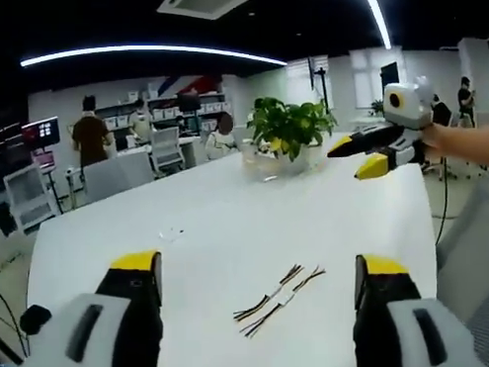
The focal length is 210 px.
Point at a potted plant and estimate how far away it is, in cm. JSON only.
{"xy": [291, 128], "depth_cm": 81.7}
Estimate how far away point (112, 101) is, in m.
4.078
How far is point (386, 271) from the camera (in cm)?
7.9
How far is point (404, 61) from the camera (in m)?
3.927
